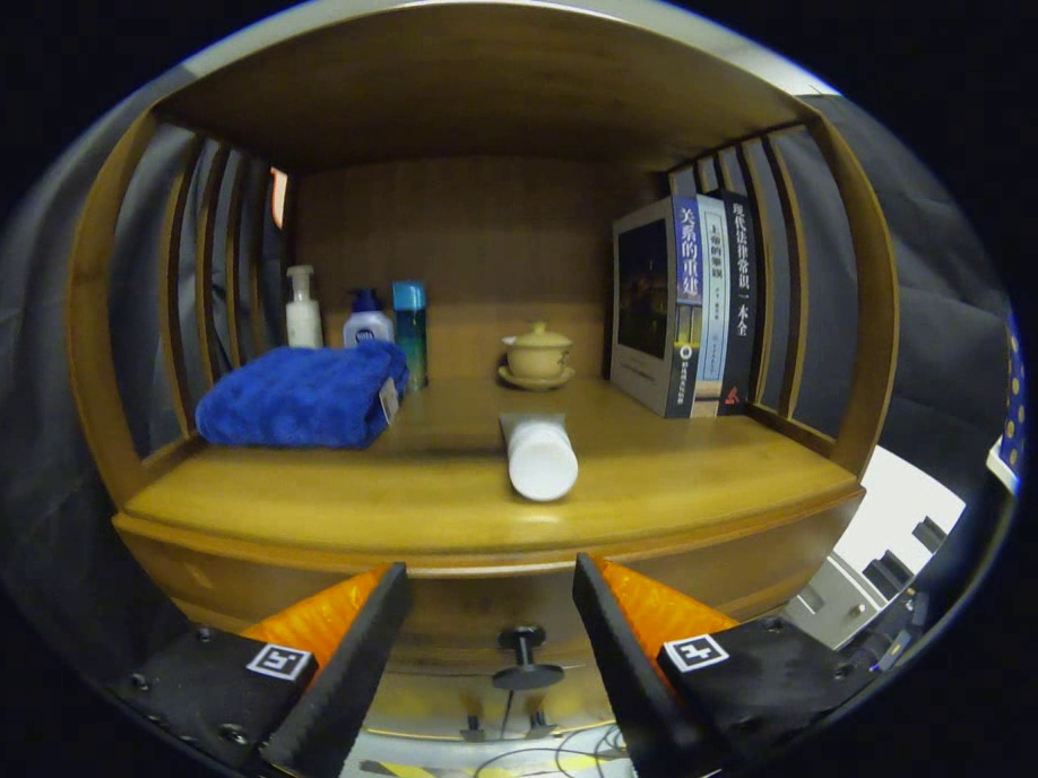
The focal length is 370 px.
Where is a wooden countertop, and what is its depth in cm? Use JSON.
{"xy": [432, 498], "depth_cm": 20.5}
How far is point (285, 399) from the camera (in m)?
0.26
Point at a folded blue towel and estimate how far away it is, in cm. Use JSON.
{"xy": [302, 397], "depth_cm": 26.0}
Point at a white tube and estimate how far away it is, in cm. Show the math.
Position in the image: (541, 455)
Opposite edges: (506, 461), (573, 450)
Span in pixels = sqrt((573 - 506)**2 + (461 - 450)**2) = 68 px
True span ~ 3.5 cm
Depth = focal length * true span / span in pixels = 370 * 3.5 / 68 = 19.0 cm
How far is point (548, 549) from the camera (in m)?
0.16
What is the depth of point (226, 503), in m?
0.19
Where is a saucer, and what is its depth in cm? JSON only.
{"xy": [536, 383], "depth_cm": 41.1}
